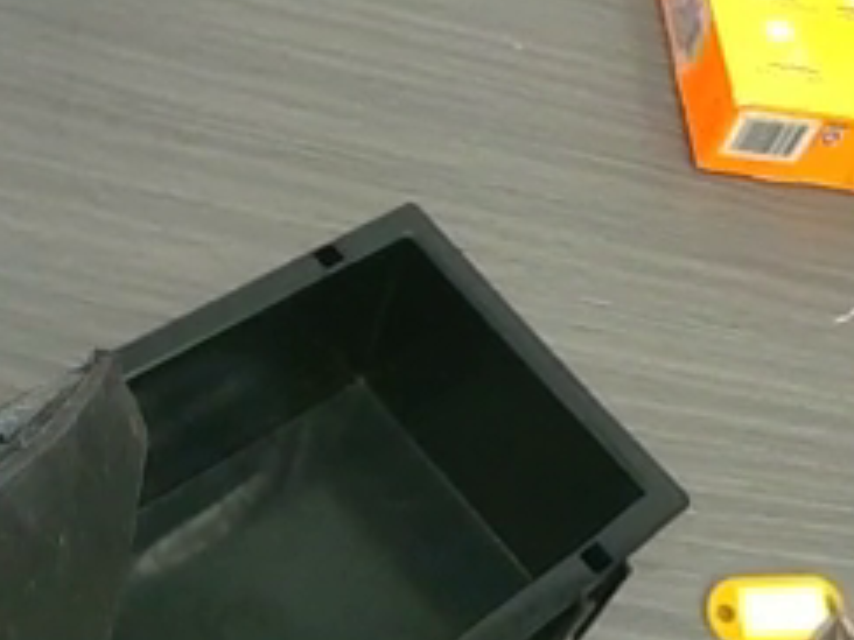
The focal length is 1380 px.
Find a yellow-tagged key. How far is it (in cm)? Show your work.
Position in the image: (754, 613)
Edges: (708, 612), (834, 612)
Size in pixels = 834 − 708 = 126 px
Actual size ≈ 4.2 cm
Depth = focal length × actual size / size in pixels = 1380 × 4.2 / 126 = 46.0 cm
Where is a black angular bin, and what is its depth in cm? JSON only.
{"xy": [397, 505], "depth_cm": 42.3}
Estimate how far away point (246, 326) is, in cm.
36.3
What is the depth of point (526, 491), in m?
0.402
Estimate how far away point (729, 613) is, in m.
0.435
